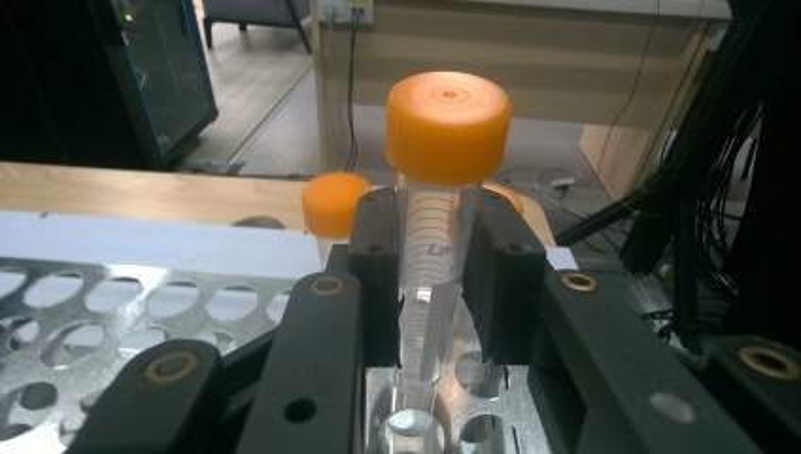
<question>how wide would u say the orange cap at (448, 108) is
Use cm.</question>
<answer>1.7 cm</answer>
<question>Please report the distance between the lens and the orange cap at (448, 108). Use cm.</question>
<answer>5.8 cm</answer>
